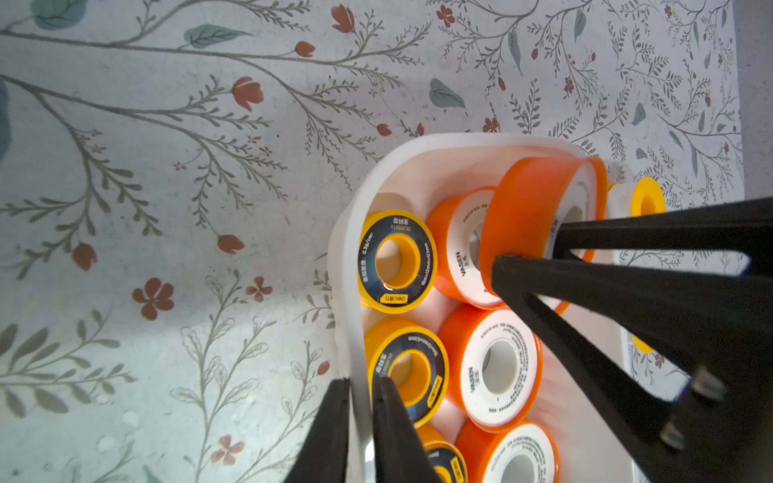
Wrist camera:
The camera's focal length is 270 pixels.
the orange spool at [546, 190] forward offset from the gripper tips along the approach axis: 4.1 cm
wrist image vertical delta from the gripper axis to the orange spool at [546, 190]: Up: 5.6 cm
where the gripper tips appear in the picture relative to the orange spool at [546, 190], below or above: Below
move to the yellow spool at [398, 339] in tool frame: Right: 1.6 cm; down: 2.1 cm; forward: 4.3 cm
